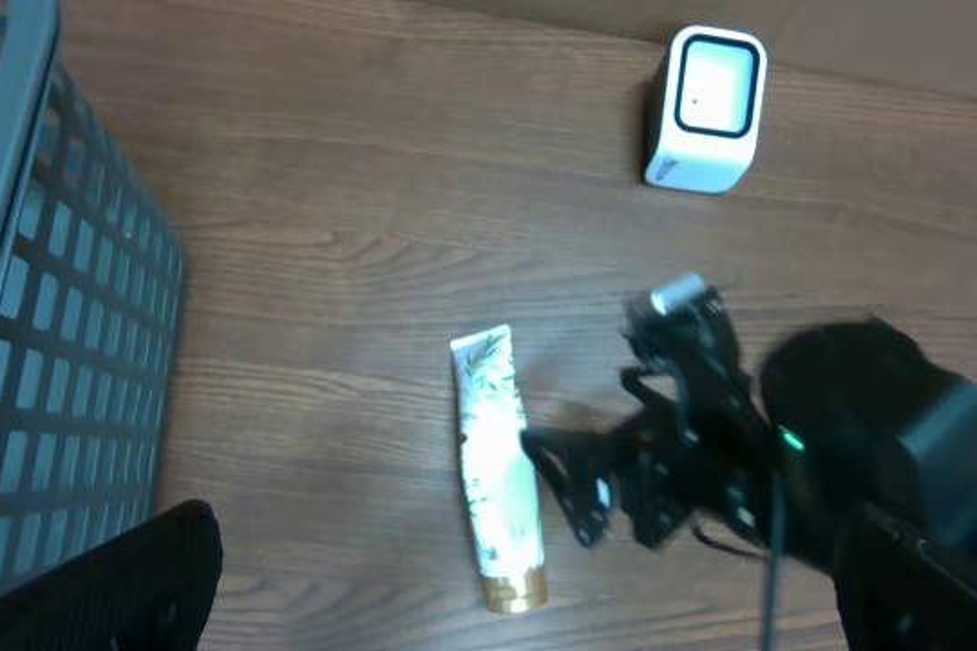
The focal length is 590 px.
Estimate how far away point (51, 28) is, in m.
0.239
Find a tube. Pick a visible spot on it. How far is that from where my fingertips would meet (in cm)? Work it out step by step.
Where the fingertips would meet: at (513, 535), depth ≈ 9.5 cm
Tube: at (493, 460), depth ≈ 44.4 cm
Ahead = object depth − fingertip depth = 44.4 − 9.5 = 34.9 cm
Right of the fingertips ≈ -1.9 cm
Down from the fingertips ≈ 6.6 cm
Total distance = √(ahead² + right² + down²) = √(34.9² + (-1.9)² + 6.6²) = 35.6 cm
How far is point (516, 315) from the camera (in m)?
0.522
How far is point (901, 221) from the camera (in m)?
0.599
